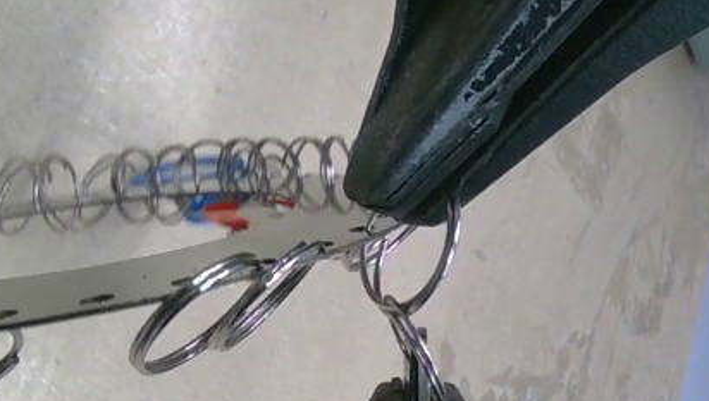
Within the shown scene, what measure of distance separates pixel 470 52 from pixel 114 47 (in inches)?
7.66

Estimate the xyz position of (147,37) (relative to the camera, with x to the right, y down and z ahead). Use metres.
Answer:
(-0.072, -0.057, 0.275)

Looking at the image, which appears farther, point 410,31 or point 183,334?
point 183,334

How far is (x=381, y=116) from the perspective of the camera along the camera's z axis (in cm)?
11.8

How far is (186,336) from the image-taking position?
0.944ft

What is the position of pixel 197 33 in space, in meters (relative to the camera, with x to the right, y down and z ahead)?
(-0.058, -0.062, 0.289)

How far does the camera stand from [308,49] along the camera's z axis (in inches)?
12.84

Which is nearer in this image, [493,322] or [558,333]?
[493,322]

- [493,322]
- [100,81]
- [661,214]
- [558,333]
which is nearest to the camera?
[100,81]

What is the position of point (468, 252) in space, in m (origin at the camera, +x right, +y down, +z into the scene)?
(0.063, 0.028, 0.407)

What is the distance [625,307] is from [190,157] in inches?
15.19

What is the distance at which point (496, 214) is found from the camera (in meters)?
0.425

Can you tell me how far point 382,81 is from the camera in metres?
0.122

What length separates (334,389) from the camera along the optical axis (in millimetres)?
340

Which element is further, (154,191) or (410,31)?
(154,191)

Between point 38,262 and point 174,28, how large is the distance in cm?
9.5

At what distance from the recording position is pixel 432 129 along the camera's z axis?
4.21 inches

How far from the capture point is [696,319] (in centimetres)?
64.5

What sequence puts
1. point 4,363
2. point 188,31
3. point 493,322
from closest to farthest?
point 4,363
point 188,31
point 493,322

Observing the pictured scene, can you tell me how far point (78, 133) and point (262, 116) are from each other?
0.075 meters

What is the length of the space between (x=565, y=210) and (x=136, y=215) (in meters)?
0.296

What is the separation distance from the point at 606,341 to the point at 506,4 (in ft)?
1.560

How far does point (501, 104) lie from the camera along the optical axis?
0.105 metres
